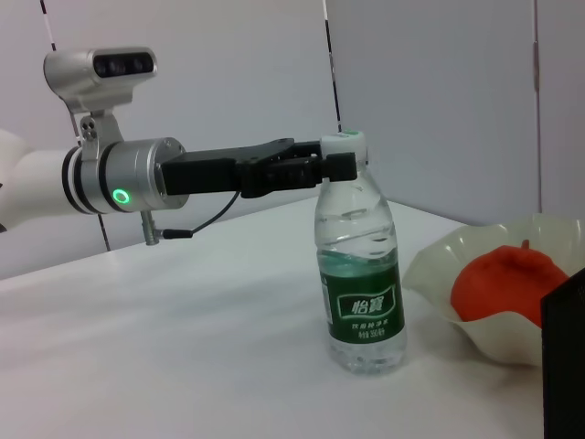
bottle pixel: (357,264)
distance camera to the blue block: no blue block in this image
